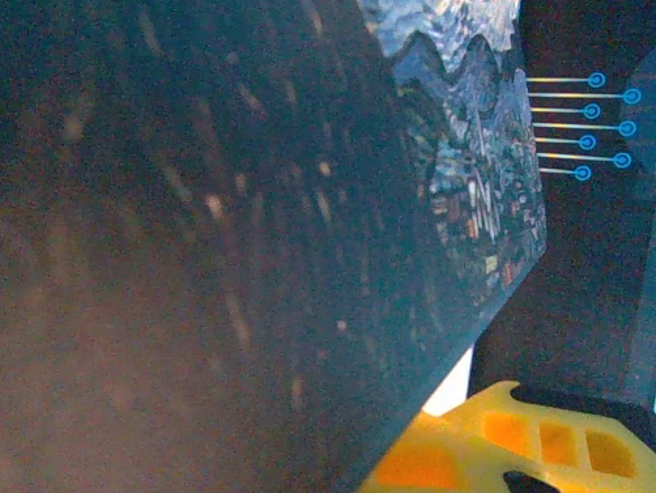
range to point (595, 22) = 61 centimeters.
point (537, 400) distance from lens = 13 centimeters.
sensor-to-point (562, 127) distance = 63 centimeters.
